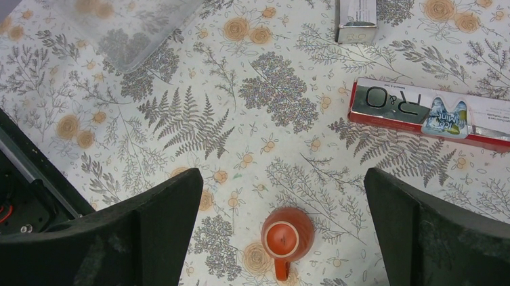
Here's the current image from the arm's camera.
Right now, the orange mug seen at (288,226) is 18.5 centimeters from the gripper tips.
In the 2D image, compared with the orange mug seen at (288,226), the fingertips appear higher.
